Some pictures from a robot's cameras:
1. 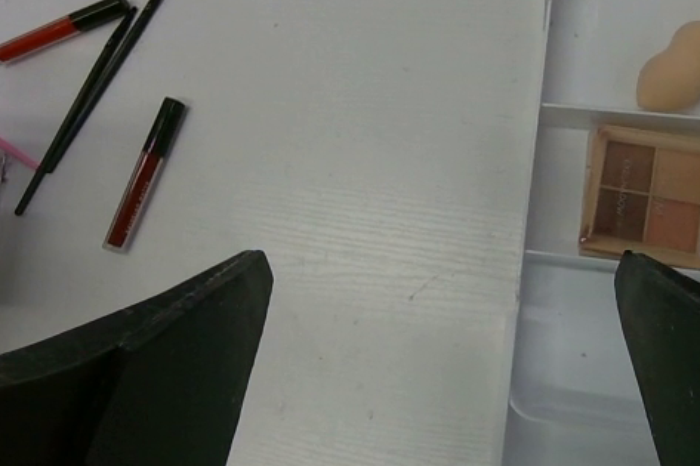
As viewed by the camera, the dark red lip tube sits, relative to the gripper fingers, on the left.
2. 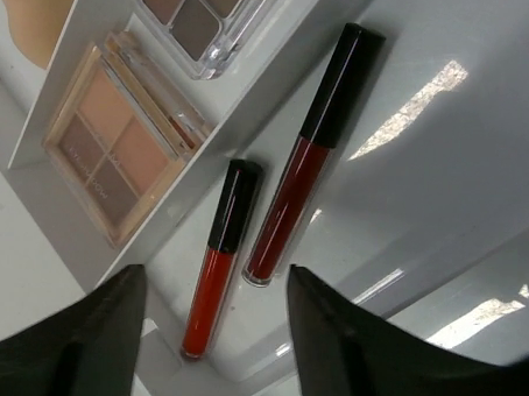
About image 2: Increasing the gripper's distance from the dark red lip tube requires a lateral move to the left.
